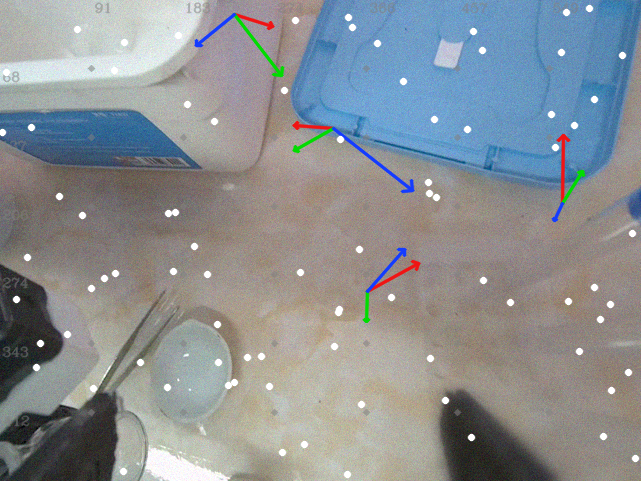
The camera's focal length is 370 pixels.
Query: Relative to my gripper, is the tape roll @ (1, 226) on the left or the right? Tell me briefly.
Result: Hmm, left.
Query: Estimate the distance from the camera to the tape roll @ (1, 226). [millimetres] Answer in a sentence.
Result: It's 388 millimetres away.
